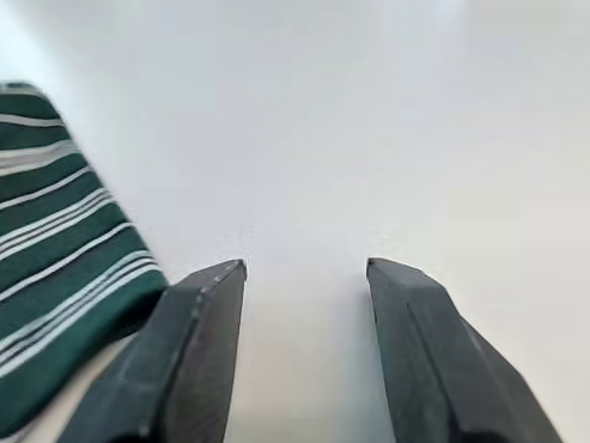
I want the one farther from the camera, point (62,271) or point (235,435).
point (62,271)

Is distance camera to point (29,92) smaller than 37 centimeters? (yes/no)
Yes.

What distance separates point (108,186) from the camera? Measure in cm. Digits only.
14

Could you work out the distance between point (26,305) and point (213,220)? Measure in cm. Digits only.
6

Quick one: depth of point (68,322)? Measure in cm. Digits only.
10

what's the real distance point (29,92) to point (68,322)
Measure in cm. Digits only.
14

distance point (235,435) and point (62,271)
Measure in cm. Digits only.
7

